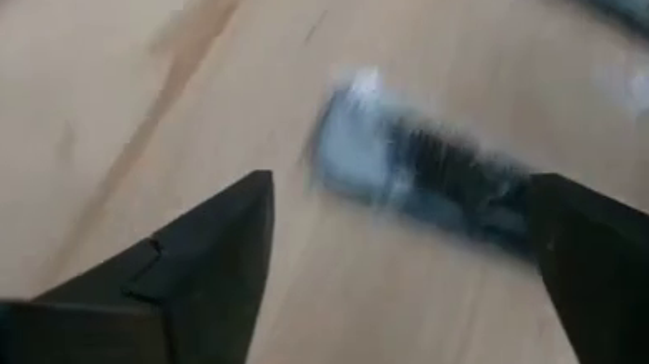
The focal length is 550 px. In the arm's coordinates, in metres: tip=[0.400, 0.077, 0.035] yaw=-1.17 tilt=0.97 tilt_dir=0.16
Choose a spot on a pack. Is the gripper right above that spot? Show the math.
Pack: at (418, 163)
Spot straight below the gripper: (338, 247)
Offset right in the picture ≈ 0.023 m
Offset up in the picture ≈ 0.026 m
Picture right, in the arm's axes = (cos(yaw), sin(yaw)) = (cos(-1.17), sin(-1.17)) = (0.390, -0.921)
Picture up, in the arm's axes = (-sin(yaw), cos(yaw)) = (0.921, 0.390)
Move = offset right · picture right + offset up · picture up = 0.023 · (0.390, -0.921) + 0.026 · (0.921, 0.390) = (0.033, -0.011) m
Goal = tip + move = (0.400, 0.077) + (0.033, -0.011) = (0.433, 0.066) m
Length of the move = √(0.033² + (-0.011)²) = 0.035 m
Lined up (within 0.02 m)? 0.035 ≥ 0.02, so no
